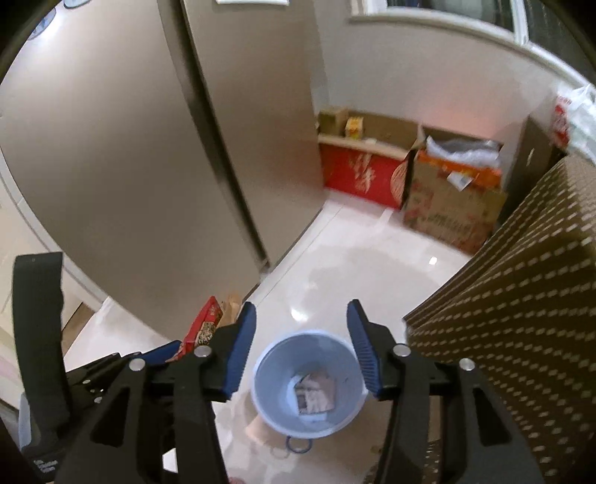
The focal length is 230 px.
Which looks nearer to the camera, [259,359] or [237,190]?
[259,359]

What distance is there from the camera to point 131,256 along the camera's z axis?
1.359 ft

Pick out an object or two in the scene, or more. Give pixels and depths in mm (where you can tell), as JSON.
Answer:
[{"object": "brown polka-dot cloth", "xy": [522, 298]}, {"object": "printed paper scrap", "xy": [315, 392], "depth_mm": 566}]

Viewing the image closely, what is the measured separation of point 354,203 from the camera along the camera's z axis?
44.62 inches

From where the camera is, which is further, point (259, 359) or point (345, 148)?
point (345, 148)

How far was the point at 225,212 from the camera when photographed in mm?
622

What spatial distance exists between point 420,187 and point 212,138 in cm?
76.3

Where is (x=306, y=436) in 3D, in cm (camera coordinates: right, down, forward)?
(1.3, 36.1, 33.3)

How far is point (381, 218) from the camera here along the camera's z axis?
1.04 metres

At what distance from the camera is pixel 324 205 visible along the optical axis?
3.791ft

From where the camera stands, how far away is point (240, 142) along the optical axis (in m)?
0.56

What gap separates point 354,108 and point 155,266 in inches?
44.92

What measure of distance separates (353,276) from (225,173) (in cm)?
59.1

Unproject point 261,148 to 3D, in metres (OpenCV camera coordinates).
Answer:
(-0.113, -0.301, 0.633)

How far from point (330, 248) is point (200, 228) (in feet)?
1.86

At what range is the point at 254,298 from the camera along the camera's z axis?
2.860 ft

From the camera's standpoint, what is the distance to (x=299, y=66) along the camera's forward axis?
59.8cm

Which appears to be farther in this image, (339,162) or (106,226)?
(339,162)
